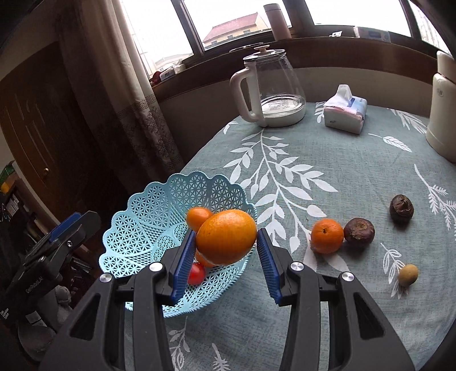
Given that the dark brown fruit at x=358, y=231 won't move, must the oval orange fruit at x=197, y=215 go left or right to reach it? Right.
Horizontally in the photo, is the path from the pale blue lattice basket at x=152, y=226 to the large orange at x=227, y=236 to the right or to the left? Right.
Compared with the dark brown fruit at x=358, y=231, is the oval orange fruit at x=197, y=215 farther from the camera or closer to it? Farther.
